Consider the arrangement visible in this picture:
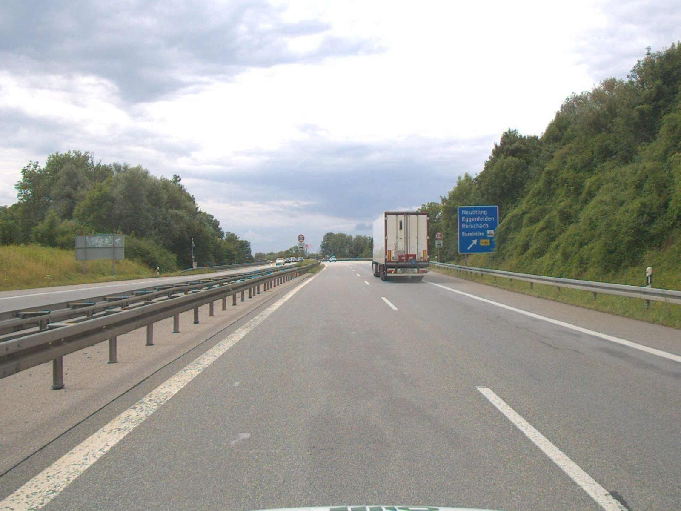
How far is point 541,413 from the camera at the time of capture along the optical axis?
22.6ft

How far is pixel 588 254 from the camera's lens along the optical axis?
34196mm

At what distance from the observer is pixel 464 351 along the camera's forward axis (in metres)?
11.3

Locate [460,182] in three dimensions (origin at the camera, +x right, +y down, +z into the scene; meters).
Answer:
(13.74, -8.00, 78.68)

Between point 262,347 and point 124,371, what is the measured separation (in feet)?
9.40

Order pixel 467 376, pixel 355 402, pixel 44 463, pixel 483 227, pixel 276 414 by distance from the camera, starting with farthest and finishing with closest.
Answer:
pixel 483 227 → pixel 467 376 → pixel 355 402 → pixel 276 414 → pixel 44 463

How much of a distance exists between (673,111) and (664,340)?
27675mm

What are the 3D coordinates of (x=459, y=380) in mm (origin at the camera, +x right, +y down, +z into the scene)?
(1495, 1498, 8663)

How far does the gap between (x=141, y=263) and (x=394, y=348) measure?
7114cm

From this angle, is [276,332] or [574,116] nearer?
[276,332]

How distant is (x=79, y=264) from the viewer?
57.1 metres

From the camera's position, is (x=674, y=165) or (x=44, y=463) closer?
(x=44, y=463)

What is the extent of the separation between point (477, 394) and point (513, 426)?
136cm

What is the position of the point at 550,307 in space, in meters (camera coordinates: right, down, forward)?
(6.53, 1.55, 21.33)

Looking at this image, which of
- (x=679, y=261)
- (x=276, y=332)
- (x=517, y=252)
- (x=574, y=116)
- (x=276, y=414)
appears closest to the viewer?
(x=276, y=414)

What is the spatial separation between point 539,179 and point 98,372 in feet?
156

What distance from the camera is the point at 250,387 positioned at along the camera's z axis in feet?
26.6

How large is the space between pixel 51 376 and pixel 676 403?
7.75m

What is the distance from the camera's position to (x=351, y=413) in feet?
22.4

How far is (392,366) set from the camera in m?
9.68

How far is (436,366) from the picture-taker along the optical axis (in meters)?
9.64

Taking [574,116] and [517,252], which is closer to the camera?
[517,252]

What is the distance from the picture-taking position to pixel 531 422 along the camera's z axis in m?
6.43
